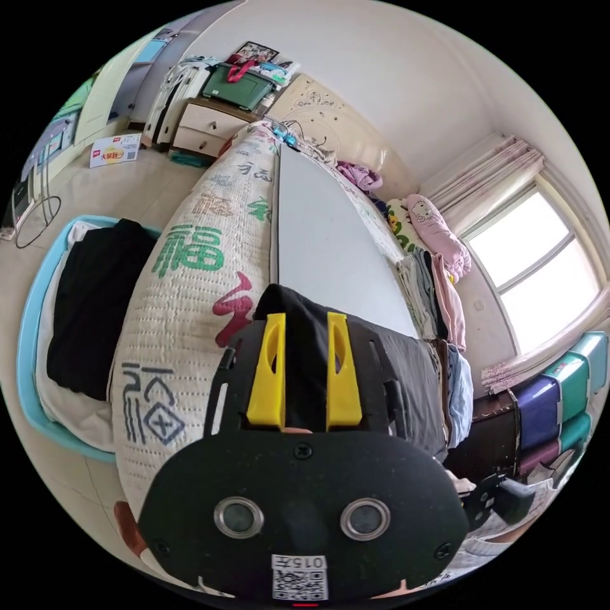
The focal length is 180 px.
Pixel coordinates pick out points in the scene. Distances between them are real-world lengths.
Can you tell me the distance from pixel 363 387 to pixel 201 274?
20.9 centimetres

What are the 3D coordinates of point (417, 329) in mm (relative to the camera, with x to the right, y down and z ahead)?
(409, 70, 583)

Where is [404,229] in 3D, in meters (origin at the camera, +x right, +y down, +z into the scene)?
(0.841, -0.698, 1.312)

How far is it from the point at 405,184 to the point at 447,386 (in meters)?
2.352

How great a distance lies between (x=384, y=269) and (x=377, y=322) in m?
0.309

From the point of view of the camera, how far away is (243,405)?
0.207 feet

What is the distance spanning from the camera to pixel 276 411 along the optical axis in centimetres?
6.2

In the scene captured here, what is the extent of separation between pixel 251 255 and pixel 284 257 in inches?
2.09

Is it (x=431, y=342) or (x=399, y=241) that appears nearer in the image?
(x=431, y=342)

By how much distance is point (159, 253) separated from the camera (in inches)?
7.08

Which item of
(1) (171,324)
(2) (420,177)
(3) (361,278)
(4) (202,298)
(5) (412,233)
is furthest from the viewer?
(2) (420,177)

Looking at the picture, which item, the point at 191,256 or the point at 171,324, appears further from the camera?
the point at 191,256

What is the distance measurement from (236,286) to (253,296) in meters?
0.026

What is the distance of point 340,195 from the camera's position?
77.7 centimetres

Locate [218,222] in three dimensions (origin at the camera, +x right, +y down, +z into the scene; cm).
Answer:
(-14.6, -14.4, 25.0)

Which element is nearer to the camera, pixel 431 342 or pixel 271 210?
pixel 271 210

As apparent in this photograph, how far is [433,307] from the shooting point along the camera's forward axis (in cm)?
61.4

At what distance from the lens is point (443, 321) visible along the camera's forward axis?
57.0 centimetres

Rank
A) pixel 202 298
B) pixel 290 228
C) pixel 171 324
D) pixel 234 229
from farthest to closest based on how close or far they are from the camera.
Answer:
pixel 290 228
pixel 234 229
pixel 202 298
pixel 171 324

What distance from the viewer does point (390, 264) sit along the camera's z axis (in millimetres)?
699

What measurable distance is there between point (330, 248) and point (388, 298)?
0.764 ft

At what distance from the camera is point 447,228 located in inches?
44.68

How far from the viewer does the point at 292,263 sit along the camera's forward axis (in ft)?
0.931
